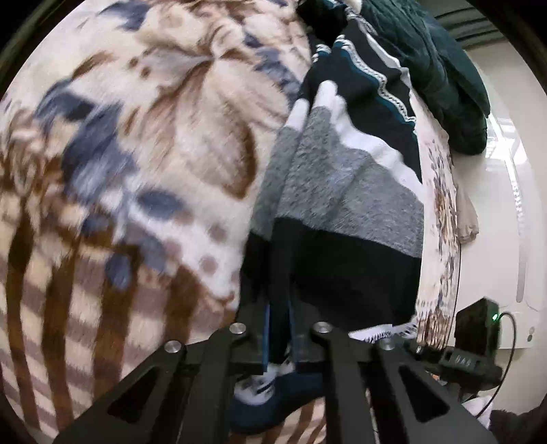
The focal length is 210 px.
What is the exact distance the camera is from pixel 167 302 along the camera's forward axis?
86 mm

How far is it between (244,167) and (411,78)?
2.115 feet

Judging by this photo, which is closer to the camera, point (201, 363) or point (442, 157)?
point (201, 363)

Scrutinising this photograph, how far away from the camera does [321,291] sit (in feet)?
0.430

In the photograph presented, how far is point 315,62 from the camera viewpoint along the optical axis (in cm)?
16.2

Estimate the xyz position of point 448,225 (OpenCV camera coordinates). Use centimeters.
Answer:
(46.7, -1.5, 42.3)

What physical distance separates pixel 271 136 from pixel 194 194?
64 millimetres

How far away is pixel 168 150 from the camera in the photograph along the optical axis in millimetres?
91

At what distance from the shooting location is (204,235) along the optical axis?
0.100m

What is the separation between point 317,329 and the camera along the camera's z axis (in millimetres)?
78

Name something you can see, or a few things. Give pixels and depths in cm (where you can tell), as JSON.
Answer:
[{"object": "floral fleece blanket", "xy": [144, 143], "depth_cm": 8.4}, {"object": "dark teal knit garment", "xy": [437, 68]}, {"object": "striped knit sweater", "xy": [345, 191], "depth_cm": 15.2}]

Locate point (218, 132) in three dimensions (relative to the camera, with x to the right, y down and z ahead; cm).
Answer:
(-3.1, -5.6, 10.7)

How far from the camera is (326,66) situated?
160 mm

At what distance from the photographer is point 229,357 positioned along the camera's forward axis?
0.213ft

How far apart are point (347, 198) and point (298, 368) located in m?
0.124

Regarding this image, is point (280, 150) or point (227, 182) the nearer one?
point (227, 182)

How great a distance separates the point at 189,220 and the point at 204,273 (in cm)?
2.7

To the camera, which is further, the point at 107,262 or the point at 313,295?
the point at 313,295
